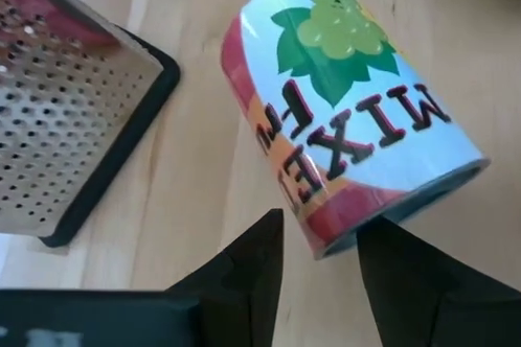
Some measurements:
What's the range from the camera to the grater located at 62,86? Use inches. Just the number.
6.0

you need to point at the grater located at 62,86 - up or down in your camera picture?
up

can u tell if the grater located at 62,86 is left or right of gripper
left

